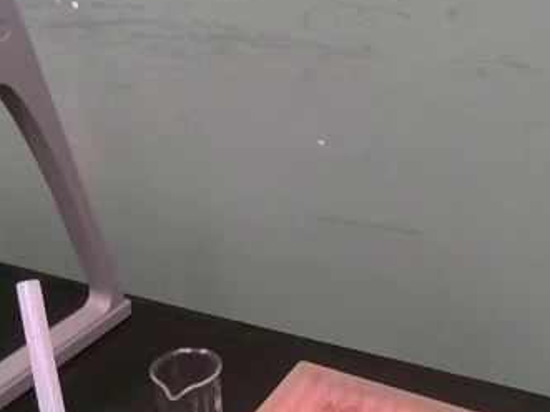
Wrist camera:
Checking: how far is the spot at pixel (10, 170) from my camera right now? [cm] Roughly is fine.
94 cm
Checking: how far is the spot at pixel (446, 115) from my camera right now? [cm] Roughly is fine.
63 cm
Checking: how far is the spot at pixel (155, 72) from my camera right now? [cm] Roughly is fine.
76 cm
Checking: how far is the spot at pixel (392, 175) from my camera right now? [cm] Roughly is fine.
67 cm
